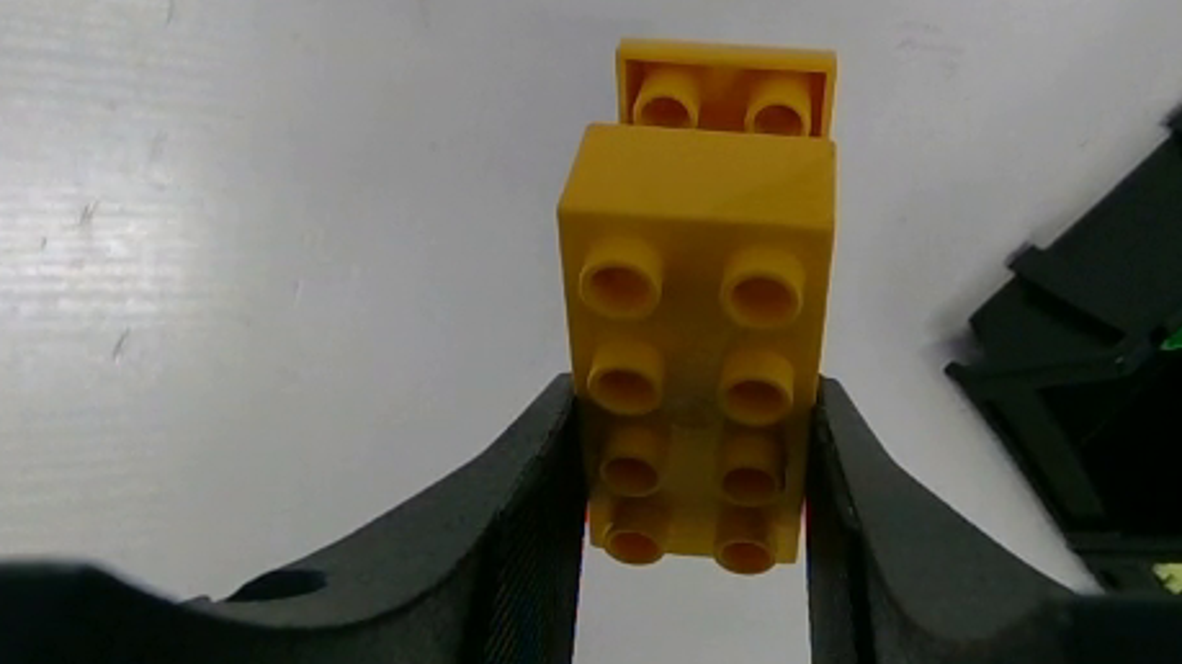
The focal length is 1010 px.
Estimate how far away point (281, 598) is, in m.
0.07
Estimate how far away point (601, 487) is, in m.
0.14
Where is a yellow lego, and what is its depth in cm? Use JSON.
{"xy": [696, 232], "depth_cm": 11.2}
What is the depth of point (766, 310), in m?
0.12
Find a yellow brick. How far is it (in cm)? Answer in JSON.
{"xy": [712, 86], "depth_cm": 14.3}
